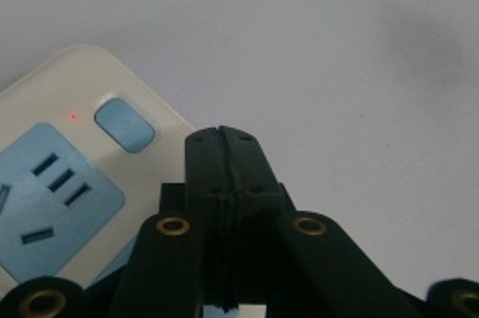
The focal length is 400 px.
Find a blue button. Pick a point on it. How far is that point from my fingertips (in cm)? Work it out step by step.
Where the fingertips would meet: at (215, 161), depth ≈ 11.4 cm
Blue button: at (124, 124), depth ≈ 12.0 cm
Ahead = object depth - fingertip depth = 12.0 - 11.4 = 0.6 cm
Right of the fingertips ≈ -2.7 cm
Down from the fingertips ≈ -1.1 cm
Distance = sqrt(ahead^2 + right^2 + down^2) = sqrt(0.6^2 + (-2.7)^2 + (-1.1)^2) = 3.0 cm
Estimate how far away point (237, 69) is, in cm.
17.6
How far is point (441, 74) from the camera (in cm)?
20.7
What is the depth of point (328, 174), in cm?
16.5
